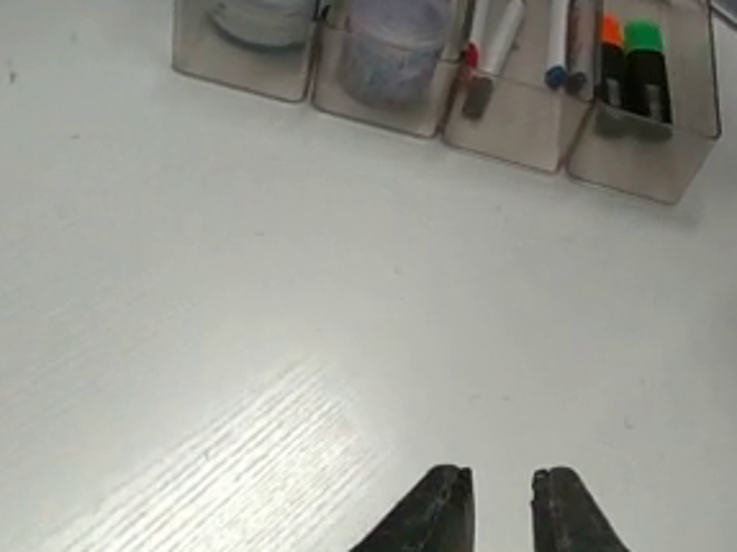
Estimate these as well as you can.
closest to cam between the surface at (x=458, y=543) and the surface at (x=733, y=283)? Use a full sentence. The surface at (x=458, y=543) and the surface at (x=733, y=283) differ in depth, and the closer of them is the surface at (x=458, y=543).
Checking: how far is the surface at (x=499, y=145) from my camera right now, in centimeters? Use a full sentence. In this image, the depth of the surface at (x=499, y=145) is roughly 60.4cm.
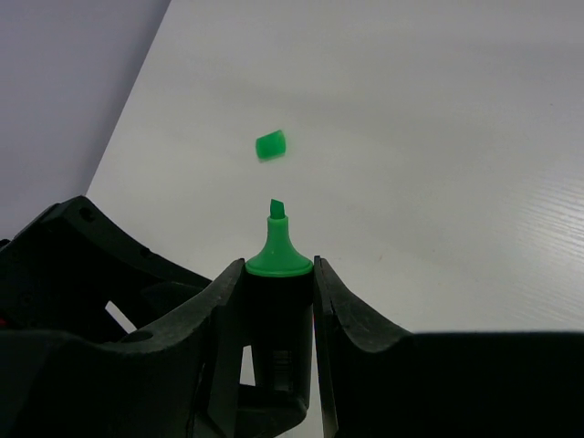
closest to cam between the surface at (x=172, y=135) and the surface at (x=98, y=110)? Use a full sentence. The surface at (x=172, y=135) and the surface at (x=98, y=110) differ in depth, and the closer of them is the surface at (x=172, y=135).
Checking: how far is the surface at (x=232, y=385) from my camera right now, in centimeters? Use a full sentence. In this image, the depth of the surface at (x=232, y=385) is roughly 9.5cm.
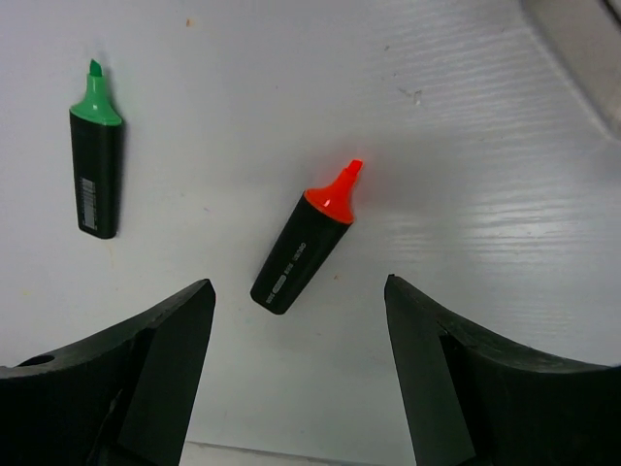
closest to cam between the surface at (x=517, y=436) and the surface at (x=305, y=188)? Use a full sentence. The surface at (x=517, y=436) and the surface at (x=305, y=188) differ in depth, and the closer of them is the surface at (x=517, y=436).
Checking: how far is the surface at (x=579, y=314) from my camera right now, in centimeters? Use a full sentence. In this image, the depth of the surface at (x=579, y=314) is roughly 18.2cm.
